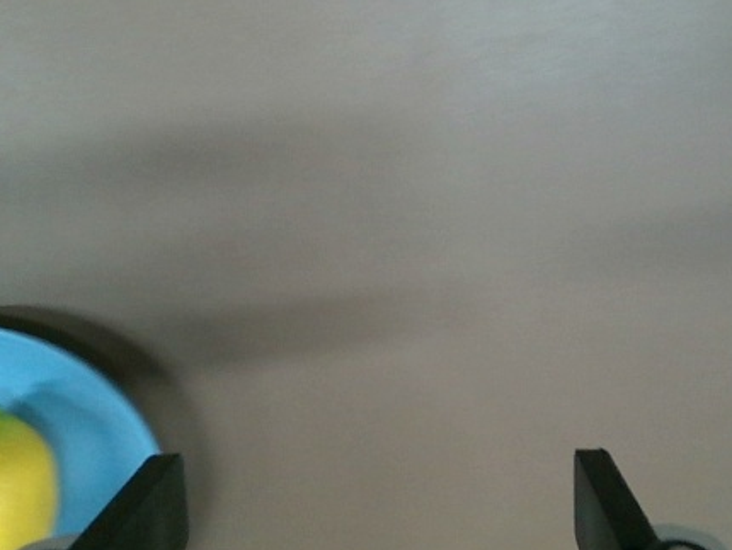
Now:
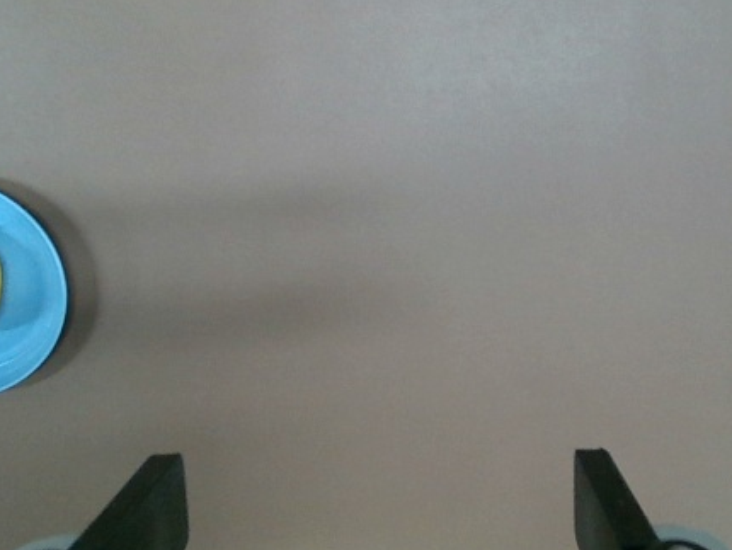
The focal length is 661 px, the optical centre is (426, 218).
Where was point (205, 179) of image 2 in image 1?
[367, 281]
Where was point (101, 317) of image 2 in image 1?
[215, 504]
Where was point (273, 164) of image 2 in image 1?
[477, 247]
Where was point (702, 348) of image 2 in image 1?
out of view
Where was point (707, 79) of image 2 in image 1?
out of view
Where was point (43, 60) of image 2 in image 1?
[84, 111]
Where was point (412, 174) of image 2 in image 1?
[698, 242]
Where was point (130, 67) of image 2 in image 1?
[231, 109]
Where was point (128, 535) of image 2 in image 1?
on the gripper
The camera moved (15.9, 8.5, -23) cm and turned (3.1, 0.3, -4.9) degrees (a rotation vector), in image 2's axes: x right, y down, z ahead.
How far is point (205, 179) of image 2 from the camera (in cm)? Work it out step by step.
Match in image 1: (367, 281)
Lens distortion: small
Corrected for the turn = (367, 281) rotated by (-3.1, -0.3, 4.9) degrees = (356, 312)
Shift in x = 356 - 205 = 151 px
Pixels from centre = 356 - 426 = -70 px
Depth = (focal length * move right - pixels from centre * move ahead) / shift = (661 * 15.9 - (-70) * (-23)) / 151 = (10509.9 - 1610) / 151 = 8899.9 / 151 = 58.9 cm
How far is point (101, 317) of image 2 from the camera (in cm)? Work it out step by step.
Match in image 1: (215, 504)
Lens distortion: small
Corrected for the turn = (215, 504) rotated by (-3.1, -0.3, 4.9) degrees = (180, 528)
Shift in y = 528 - 317 = 211 px
Pixels from centre = 528 - 218 = 310 px
Depth = (focal length * move down - pixels from centre * move ahead) / shift = (661 * 8.5 - 310 * (-23)) / 211 = (5618.5 - (-7130)) / 211 = 12748.5 / 211 = 60.4 cm
